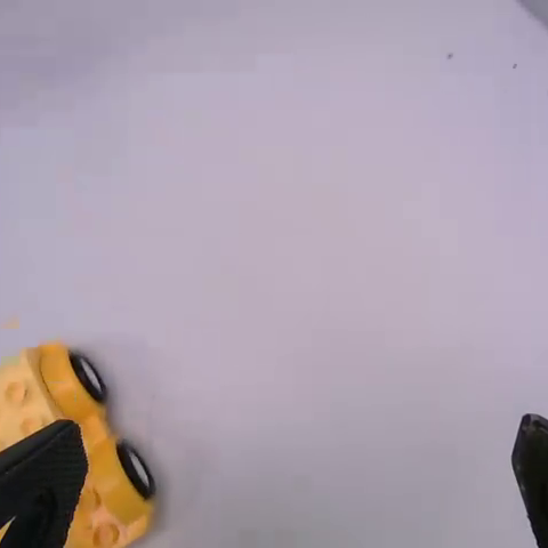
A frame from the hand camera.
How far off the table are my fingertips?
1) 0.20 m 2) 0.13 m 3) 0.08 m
2)
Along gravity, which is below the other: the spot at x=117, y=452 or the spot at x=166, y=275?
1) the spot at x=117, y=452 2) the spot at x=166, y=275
2)
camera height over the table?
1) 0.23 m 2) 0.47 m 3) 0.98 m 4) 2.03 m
1)
